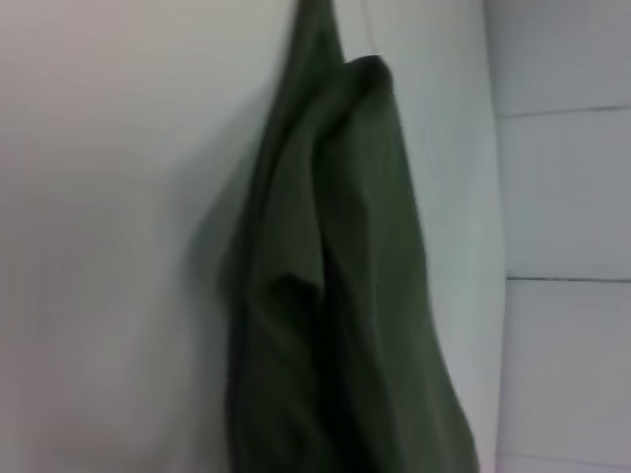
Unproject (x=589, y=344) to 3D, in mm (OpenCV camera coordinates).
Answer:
(507, 189, 1098)

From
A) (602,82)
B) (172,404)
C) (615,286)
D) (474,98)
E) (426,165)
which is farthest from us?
(615,286)

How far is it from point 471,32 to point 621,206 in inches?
19.55

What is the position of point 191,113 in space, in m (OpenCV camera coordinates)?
(-0.035, -0.038, 0.181)

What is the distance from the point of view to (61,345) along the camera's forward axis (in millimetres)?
131

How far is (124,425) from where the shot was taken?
0.490 feet

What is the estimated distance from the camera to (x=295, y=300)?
0.688 ft

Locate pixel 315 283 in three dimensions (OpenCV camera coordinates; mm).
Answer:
(2, 15, 209)

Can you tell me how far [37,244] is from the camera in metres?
0.126

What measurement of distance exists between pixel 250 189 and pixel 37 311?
10.1cm

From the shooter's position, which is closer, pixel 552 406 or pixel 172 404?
pixel 172 404

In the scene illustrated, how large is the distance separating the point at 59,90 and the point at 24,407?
0.222ft

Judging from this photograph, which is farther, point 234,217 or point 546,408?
point 546,408

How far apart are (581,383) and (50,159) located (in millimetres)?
1093

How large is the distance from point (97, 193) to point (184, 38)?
62mm

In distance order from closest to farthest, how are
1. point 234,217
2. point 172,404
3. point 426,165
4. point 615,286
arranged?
point 172,404
point 234,217
point 426,165
point 615,286

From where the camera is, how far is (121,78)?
0.152m

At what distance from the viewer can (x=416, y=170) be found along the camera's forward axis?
0.460 metres

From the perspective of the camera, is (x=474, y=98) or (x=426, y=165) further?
(x=474, y=98)

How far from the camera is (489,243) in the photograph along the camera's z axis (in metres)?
0.929

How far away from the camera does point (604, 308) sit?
1136 mm

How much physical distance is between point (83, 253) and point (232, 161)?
7.6cm

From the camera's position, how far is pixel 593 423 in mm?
998
